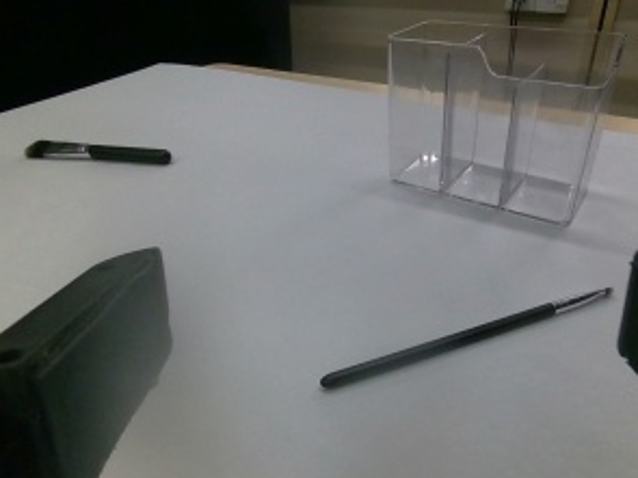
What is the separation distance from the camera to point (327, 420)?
0.603 feet

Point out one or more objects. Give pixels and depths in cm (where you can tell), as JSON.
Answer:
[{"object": "clear box", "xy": [500, 120]}, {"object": "thin brush", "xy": [468, 338], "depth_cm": 20.8}]

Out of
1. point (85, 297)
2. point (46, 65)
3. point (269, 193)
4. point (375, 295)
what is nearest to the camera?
point (85, 297)

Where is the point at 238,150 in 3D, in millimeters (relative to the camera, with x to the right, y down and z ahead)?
(-68, -76, 408)

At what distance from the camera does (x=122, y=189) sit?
367mm

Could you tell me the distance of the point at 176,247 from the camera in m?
0.29

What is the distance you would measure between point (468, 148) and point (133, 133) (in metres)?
0.33

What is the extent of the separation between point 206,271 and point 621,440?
211mm

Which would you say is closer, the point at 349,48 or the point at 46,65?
the point at 46,65

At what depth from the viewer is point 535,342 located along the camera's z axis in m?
0.20

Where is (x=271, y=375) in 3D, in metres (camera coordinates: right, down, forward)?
(-0.020, 0.059, 0.205)

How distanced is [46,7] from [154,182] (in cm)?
78.3

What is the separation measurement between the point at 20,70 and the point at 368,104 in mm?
753

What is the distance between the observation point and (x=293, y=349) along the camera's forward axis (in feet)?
0.71

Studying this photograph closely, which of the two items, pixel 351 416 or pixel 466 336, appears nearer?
pixel 351 416

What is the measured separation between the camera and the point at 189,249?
0.29 metres

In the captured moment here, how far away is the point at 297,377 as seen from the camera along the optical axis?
20.3cm

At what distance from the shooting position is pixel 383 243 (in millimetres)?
278
